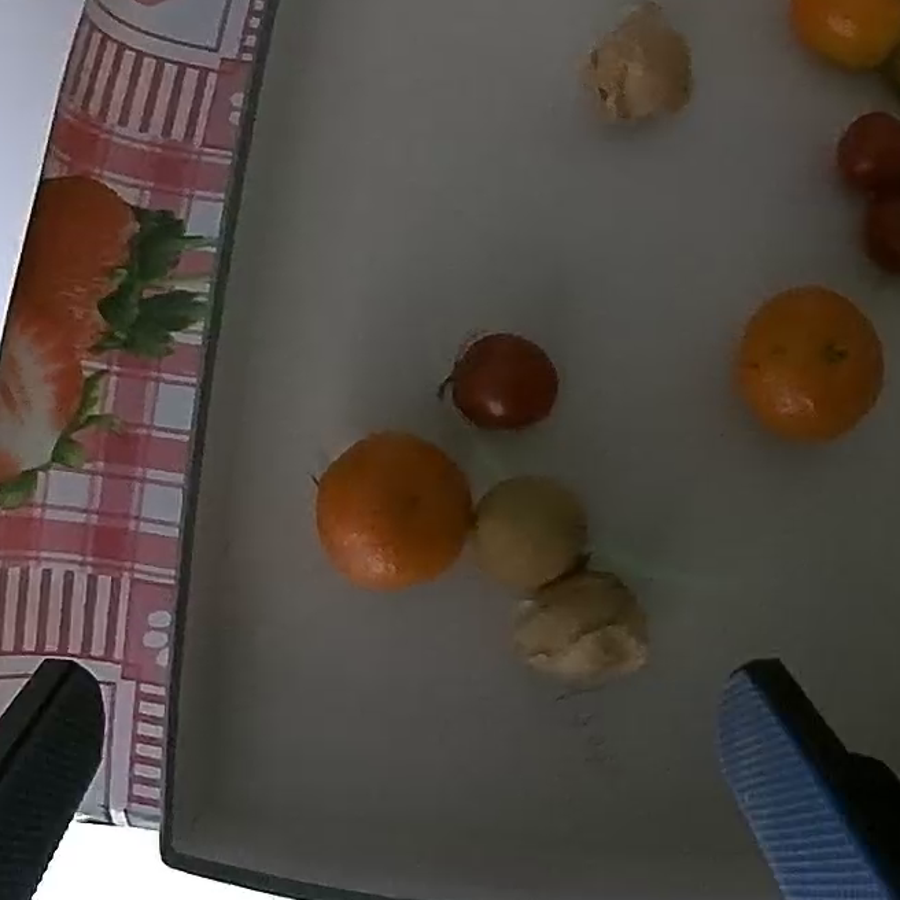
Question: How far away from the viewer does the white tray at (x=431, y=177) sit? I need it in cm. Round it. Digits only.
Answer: 22

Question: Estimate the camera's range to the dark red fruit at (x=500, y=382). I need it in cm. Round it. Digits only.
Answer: 19

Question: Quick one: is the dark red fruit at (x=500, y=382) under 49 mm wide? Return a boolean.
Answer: true

